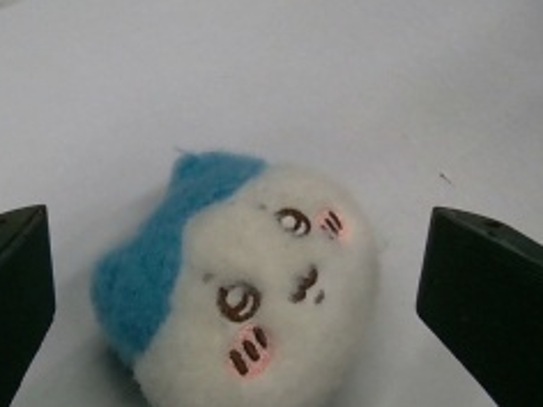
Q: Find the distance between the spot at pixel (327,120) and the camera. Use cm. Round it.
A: 17 centimeters
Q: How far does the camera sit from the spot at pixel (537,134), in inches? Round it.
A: 7 inches
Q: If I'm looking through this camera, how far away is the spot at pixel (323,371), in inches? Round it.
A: 4 inches
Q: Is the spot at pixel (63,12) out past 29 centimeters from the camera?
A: no
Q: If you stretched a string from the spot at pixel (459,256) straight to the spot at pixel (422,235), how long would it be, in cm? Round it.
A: 6 centimeters
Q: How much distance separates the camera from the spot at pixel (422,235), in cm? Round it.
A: 15 centimeters
